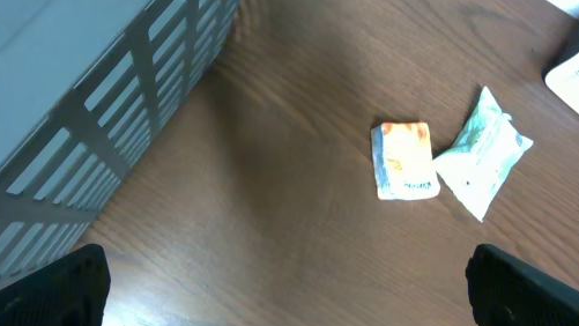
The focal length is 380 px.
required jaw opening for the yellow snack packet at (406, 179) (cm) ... 5.8
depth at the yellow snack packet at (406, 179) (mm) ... 362
